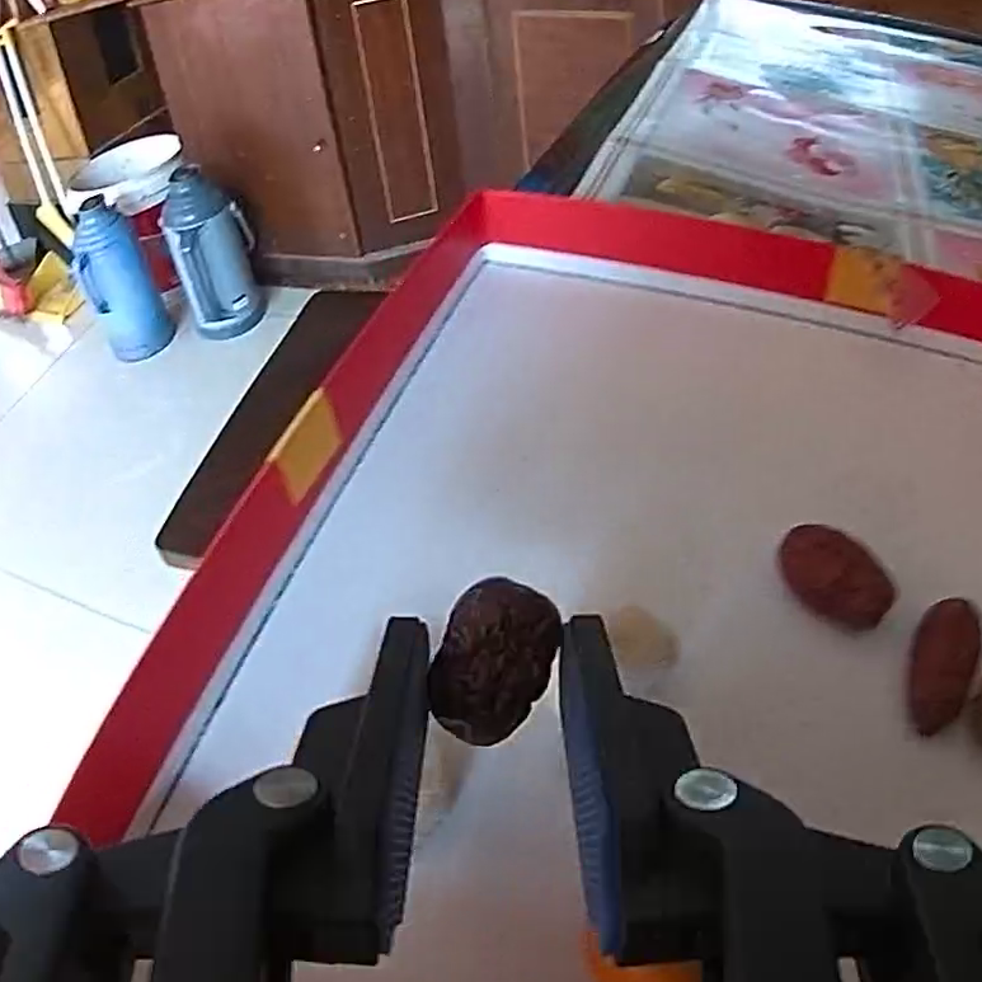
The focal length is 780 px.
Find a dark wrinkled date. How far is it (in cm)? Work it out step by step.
Pixel: (493, 661)
Endpoints: (465, 742), (521, 583)
Span in pixels = √((521 − 465)² + (742 − 583)²) = 169 px
Real span ≈ 2.7 cm
Depth = focal length × real span ÷ span in pixels = 780 × 2.7 ÷ 169 = 12.5 cm
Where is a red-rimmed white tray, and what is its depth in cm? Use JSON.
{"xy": [699, 244], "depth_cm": 24.8}
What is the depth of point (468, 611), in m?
0.118
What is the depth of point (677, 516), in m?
0.190
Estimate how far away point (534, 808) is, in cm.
14.0
